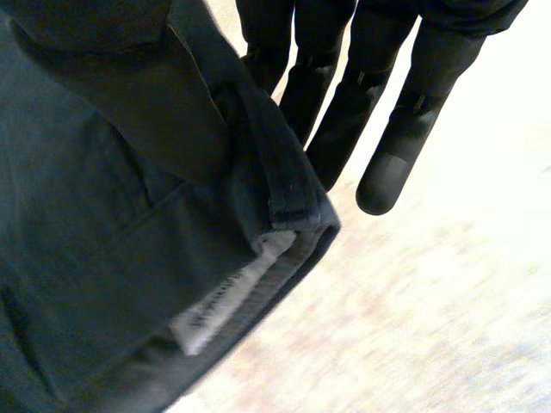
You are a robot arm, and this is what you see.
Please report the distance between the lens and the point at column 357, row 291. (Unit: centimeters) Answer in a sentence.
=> In camera coordinates, the point at column 357, row 291 has a depth of 66.9 centimeters.
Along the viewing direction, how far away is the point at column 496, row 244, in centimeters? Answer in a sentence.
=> The distance between the lens and the point at column 496, row 244 is 64.5 centimeters.
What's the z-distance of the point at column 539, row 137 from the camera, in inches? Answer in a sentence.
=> Looking through the camera, the point at column 539, row 137 is about 25.4 inches away.
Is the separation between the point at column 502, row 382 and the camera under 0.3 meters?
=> no
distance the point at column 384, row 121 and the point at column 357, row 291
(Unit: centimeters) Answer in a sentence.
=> The actual distance between the point at column 384, row 121 and the point at column 357, row 291 is close to 34.4 centimeters.
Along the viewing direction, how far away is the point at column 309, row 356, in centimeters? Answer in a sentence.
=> The point at column 309, row 356 has a depth from the camera of 67.2 centimeters.
